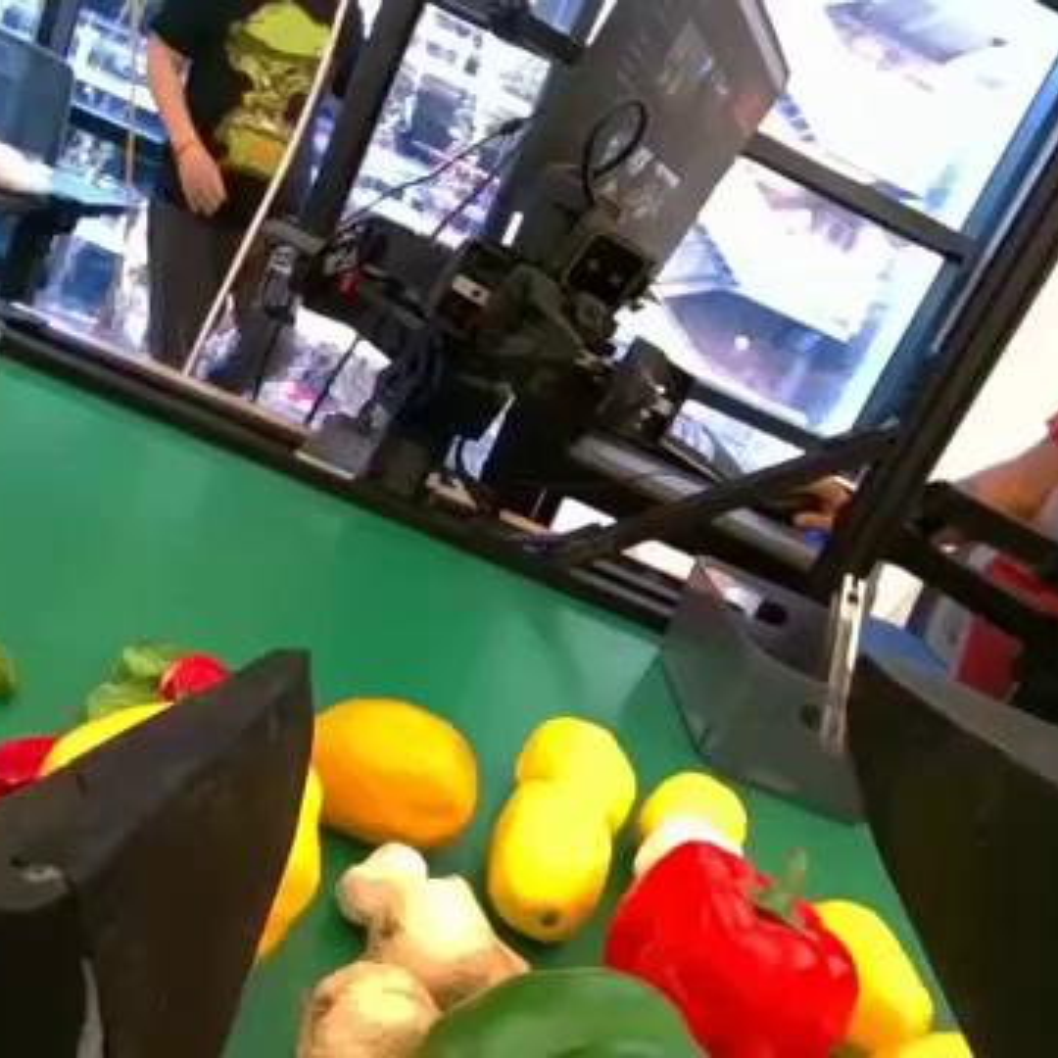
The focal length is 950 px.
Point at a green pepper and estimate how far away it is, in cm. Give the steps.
Location: (556, 1012)
Edges: (451, 1013), (677, 1013)
Apparent size = 677 - 451 = 226 px
True size: about 6.1 cm
Depth = focal length * true size / apparent size = 950 * 6.1 / 226 = 25.6 cm
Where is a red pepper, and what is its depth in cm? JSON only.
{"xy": [715, 936], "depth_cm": 30.2}
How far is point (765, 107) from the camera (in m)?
1.42
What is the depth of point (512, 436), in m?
1.08
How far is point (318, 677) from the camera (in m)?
0.49
